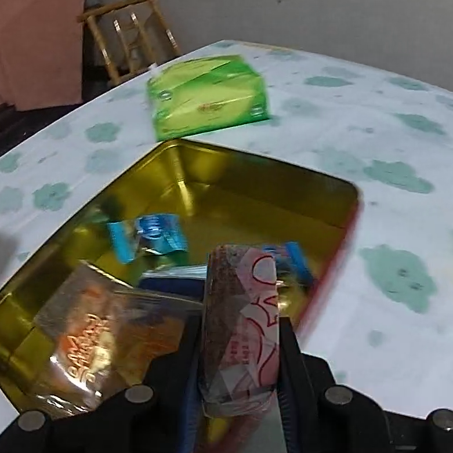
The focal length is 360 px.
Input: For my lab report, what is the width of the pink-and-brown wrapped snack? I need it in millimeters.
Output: Approx. 23 millimetres.
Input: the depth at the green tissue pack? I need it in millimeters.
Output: Approx. 373 millimetres.
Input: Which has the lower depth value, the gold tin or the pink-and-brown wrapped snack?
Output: The pink-and-brown wrapped snack.
